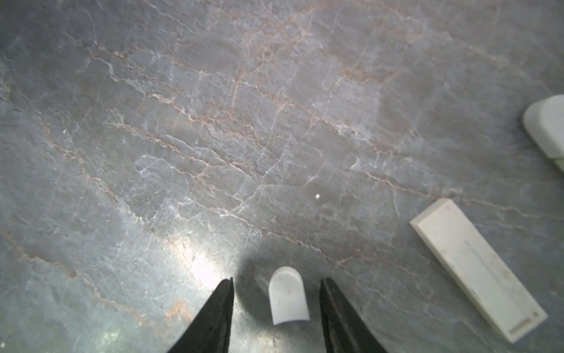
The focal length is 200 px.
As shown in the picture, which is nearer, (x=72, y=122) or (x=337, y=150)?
(x=337, y=150)

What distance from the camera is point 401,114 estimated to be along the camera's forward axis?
0.096 meters

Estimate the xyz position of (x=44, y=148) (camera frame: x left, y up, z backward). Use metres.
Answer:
(0.142, 0.015, -0.121)

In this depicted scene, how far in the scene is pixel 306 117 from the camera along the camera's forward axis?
0.333ft

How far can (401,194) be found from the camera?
0.094 m

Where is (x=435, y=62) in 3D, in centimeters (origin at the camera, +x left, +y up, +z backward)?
(-7.7, 5.1, -9.5)

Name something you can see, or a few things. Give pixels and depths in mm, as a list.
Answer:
- grey table (213, 122): 108 mm
- white usb drive (476, 268): 83 mm
- white cap (288, 296): 93 mm

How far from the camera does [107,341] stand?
0.361 feet

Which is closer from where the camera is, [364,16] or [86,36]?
[364,16]

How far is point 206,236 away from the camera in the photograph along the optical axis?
105mm

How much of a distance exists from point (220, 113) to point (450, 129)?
0.114 metres

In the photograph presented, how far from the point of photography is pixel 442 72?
0.309 feet

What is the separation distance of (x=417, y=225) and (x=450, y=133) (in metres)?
0.044

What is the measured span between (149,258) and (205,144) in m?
0.067

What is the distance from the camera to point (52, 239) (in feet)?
0.385

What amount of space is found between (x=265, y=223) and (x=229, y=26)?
102mm

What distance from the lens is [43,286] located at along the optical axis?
0.383 feet
